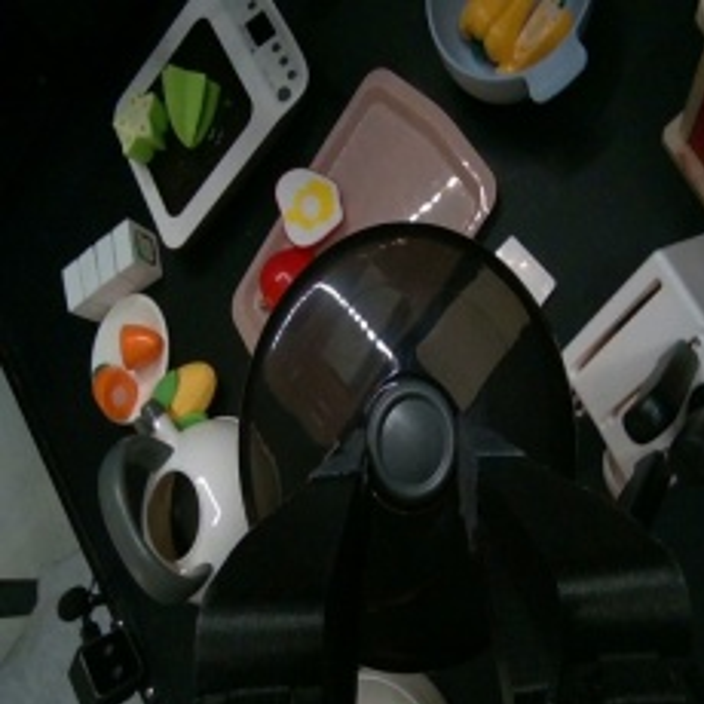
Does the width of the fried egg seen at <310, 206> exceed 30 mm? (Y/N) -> Y
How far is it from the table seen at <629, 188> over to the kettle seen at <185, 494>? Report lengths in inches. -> approx 15 in
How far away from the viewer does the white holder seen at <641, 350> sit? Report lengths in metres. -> 0.23 m or so.
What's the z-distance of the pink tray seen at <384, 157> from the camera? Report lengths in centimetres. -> Maybe 41 cm.
